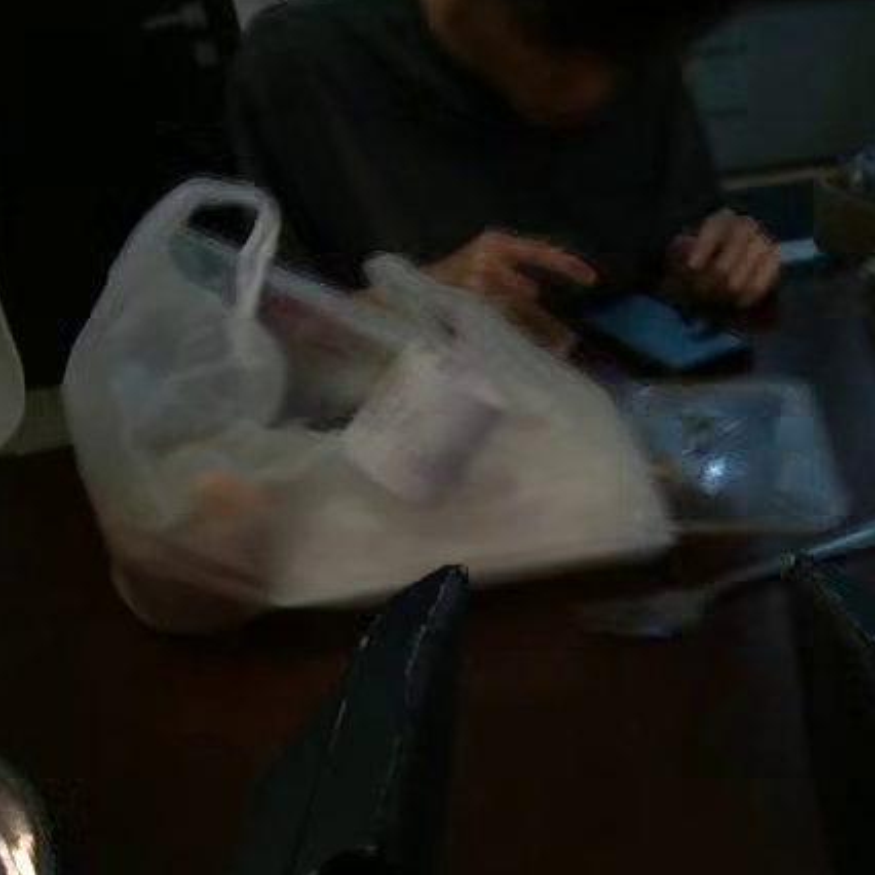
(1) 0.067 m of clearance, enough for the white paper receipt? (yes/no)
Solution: yes
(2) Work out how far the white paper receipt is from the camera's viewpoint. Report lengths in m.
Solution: The distance from the camera to the white paper receipt is 0.342 m.
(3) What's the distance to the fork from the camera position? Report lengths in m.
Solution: Relative to the camera, the fork sits at a depth of 0.365 m.
